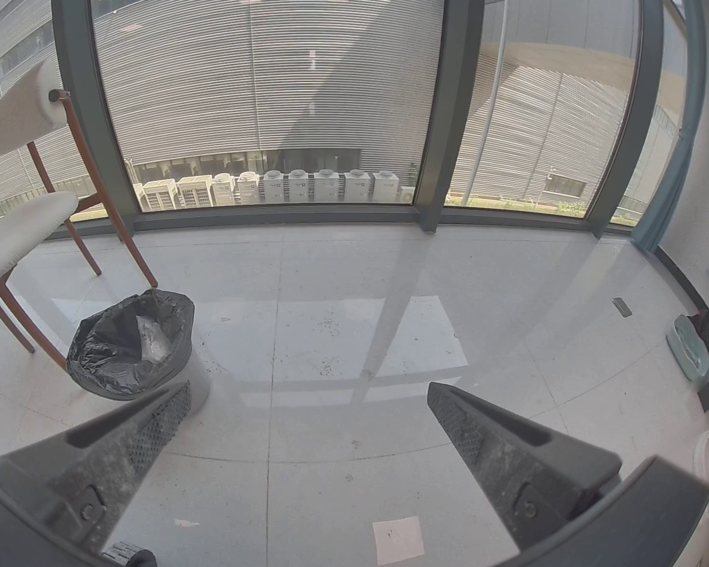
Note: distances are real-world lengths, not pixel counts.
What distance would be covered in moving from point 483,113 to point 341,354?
119.7 centimetres

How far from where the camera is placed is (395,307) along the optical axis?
82.6 cm

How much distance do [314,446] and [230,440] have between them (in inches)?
7.52

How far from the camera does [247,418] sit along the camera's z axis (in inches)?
20.39

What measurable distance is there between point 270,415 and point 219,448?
0.141 m

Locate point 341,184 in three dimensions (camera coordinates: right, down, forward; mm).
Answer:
(-53, -457, 1107)

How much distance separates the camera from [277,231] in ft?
3.452

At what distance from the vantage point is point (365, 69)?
78.1 cm

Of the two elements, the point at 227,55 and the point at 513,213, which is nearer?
the point at 227,55

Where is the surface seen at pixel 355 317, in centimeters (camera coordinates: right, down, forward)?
(0.3, 10.3, 77.7)

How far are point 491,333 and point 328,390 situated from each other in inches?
21.82

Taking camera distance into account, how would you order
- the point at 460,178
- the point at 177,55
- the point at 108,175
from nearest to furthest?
the point at 177,55, the point at 108,175, the point at 460,178

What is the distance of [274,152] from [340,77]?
412 mm

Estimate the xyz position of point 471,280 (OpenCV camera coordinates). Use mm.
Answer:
(461, -6, 965)

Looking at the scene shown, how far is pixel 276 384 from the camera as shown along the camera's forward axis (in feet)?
1.941

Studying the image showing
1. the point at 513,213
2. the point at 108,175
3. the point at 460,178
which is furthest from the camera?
the point at 513,213

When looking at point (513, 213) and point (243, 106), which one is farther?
point (513, 213)

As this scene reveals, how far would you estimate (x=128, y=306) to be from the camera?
1.323 feet

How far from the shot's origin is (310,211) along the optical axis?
109.0 centimetres

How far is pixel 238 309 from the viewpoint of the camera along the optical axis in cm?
73.4

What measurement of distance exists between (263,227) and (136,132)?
744 millimetres

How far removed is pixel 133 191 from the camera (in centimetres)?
88.0

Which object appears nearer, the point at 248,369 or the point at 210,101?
the point at 248,369
